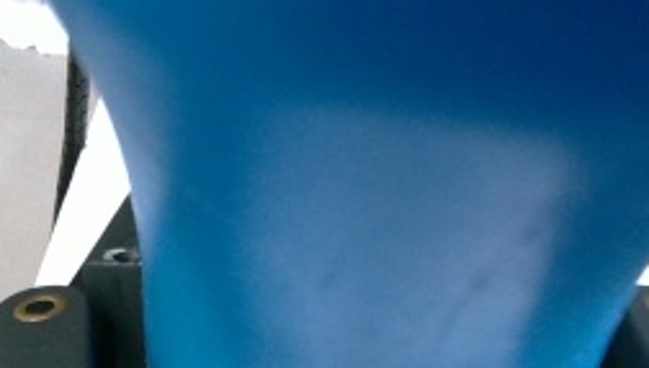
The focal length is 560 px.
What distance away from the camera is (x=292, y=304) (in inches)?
2.34

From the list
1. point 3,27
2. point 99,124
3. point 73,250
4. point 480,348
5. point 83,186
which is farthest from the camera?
point 3,27

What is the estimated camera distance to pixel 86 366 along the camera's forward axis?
0.063 m

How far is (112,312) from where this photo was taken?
0.079m

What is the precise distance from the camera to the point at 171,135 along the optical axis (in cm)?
5.1

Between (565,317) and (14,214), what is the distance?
1.295 m

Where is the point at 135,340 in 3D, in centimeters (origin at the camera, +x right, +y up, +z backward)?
(-2.8, -2.3, -8.0)

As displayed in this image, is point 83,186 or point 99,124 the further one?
point 99,124

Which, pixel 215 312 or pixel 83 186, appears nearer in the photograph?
pixel 215 312

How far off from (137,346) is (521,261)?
0.179 ft

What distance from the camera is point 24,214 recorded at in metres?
1.156

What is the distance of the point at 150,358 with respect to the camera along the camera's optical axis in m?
0.077

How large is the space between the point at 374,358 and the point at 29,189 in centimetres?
133.6

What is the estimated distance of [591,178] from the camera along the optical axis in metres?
0.050

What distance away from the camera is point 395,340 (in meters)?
0.062

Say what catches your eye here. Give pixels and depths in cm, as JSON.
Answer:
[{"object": "bottle", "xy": [395, 189], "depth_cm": 5.1}]

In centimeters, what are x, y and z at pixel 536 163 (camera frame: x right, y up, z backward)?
(1.8, 0.2, -4.9)

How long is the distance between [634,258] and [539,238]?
0.012 m
